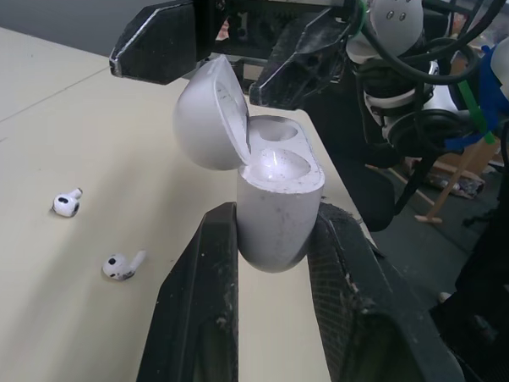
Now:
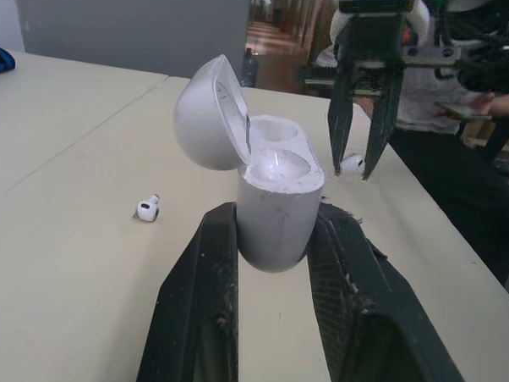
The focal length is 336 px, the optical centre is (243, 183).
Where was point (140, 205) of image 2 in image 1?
[58, 199]
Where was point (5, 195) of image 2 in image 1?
out of view
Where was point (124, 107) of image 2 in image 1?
[59, 86]
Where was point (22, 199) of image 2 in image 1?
out of view
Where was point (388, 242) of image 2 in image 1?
hidden
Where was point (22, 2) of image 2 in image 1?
out of view
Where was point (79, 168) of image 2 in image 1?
out of view
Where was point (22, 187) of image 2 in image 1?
out of view
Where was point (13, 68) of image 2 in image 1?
out of view
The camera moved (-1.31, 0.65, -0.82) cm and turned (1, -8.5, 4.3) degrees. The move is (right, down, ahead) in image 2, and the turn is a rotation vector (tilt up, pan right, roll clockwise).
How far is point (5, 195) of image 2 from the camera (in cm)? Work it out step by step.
Match in image 1: out of view, so can't triangulate
Depth ~ 27.7 cm
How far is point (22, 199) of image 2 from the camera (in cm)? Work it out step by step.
Match in image 1: out of view, so can't triangulate
Depth ~ 27.6 cm
